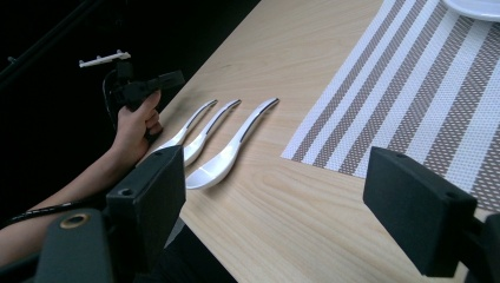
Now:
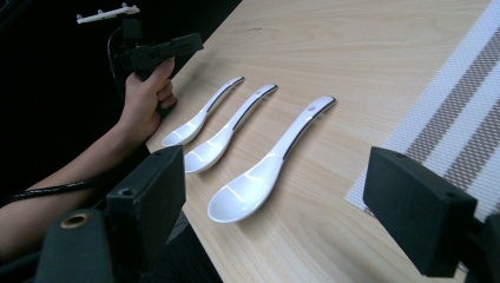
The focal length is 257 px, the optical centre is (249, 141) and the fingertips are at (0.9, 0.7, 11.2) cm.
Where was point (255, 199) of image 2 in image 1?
[220, 171]
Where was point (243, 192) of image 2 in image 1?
[211, 169]
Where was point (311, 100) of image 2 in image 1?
[261, 102]
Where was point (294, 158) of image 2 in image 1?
[249, 142]
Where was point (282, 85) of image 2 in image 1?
[244, 99]
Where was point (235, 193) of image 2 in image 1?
[205, 171]
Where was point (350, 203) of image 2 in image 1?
[284, 158]
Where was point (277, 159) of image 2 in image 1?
[236, 143]
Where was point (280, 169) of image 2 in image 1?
[238, 149]
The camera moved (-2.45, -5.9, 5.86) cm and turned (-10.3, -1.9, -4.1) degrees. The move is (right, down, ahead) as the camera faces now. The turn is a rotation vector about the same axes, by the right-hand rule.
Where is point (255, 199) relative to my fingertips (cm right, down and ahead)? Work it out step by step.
In image 1: (220, 171)
Lens distortion: small
Corrected for the turn = (220, 171) rotated by (10.3, 1.9, 4.1) degrees = (228, 123)
Parallax in y = 123 − 199 = -76 px
Pixels from centre = 123 − 141 = -18 px
Depth = (focal length × move down − pixels from centre × move ahead) ÷ parallax = (257 × (-5.9) − (-18) × 5.86) ÷ (-76) = (-1516.3 − (-105.48)) ÷ (-76) = -1410.82 ÷ (-76) = 18.6 cm
Right of the camera = (x − centre x) × depth ÷ focal length = (255 − 249) × 18.6 ÷ 257 = 0.4 cm
Down from the camera = (y − centre y) × depth ÷ focal length = (199 − 141) × 18.6 ÷ 257 = 4.2 cm
From the fingertips = (right, down, depth) − fingertips = (0.4, 4.2, 18.6) − (0.9, 0.7, 11.2) = (-0.5, 3.5, 7.4) cm
Between the fingers? no
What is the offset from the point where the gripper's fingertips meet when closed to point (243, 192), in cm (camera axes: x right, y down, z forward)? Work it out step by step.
In image 1: (211, 169)
Lens distortion: small
Corrected for the turn = (211, 169) rotated by (10.3, 1.9, 4.1) degrees = (220, 120)
Parallax in y = 120 − 192 = -72 px
Pixels from centre = 120 − 141 = -21 px
Depth = (focal length × move down − pixels from centre × move ahead) ÷ parallax = (257 × (-5.9) − (-21) × 5.86) ÷ (-72) = (-1516.3 − (-123.06)) ÷ (-72) = -1393.24 ÷ (-72) = 19.4 cm
Right of the camera = (x − centre x) × depth ÷ focal length = (243 − 249) × 19.4 ÷ 257 = -0.5 cm
Down from the camera = (y − centre y) × depth ÷ focal length = (192 − 141) × 19.4 ÷ 257 = 3.8 cm
From the fingertips = (right, down, depth) − fingertips = (-0.5, 3.8, 19.4) − (0.9, 0.7, 11.2) = (-1.4, 3.1, 8.2) cm
Between the fingers? no
